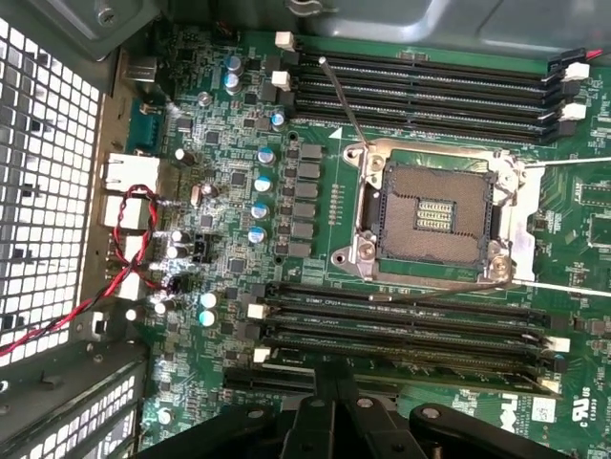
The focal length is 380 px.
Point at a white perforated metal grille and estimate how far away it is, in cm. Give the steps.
Pixel: (48, 173)
Edges: (51, 54), (51, 318)
Apparent span = 318 - 54 = 264 px
Actual span ≈ 10.0 cm
Distance from the camera = focal length × actual span / apparent span = 380 × 10.0 / 264 = 14.4 cm
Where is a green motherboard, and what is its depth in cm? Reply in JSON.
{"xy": [229, 191], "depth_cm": 20.2}
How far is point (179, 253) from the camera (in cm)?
19.2
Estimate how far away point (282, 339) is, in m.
0.198
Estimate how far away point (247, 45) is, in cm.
20.5
